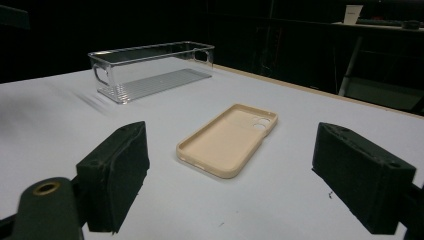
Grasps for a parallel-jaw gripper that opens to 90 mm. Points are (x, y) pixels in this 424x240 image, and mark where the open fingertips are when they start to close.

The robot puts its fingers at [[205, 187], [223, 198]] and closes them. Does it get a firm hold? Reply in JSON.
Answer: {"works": false, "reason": "misses"}

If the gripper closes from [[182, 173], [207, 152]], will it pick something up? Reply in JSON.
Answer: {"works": true}

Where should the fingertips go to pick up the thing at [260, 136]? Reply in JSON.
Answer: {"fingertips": [[248, 138], [268, 145]]}

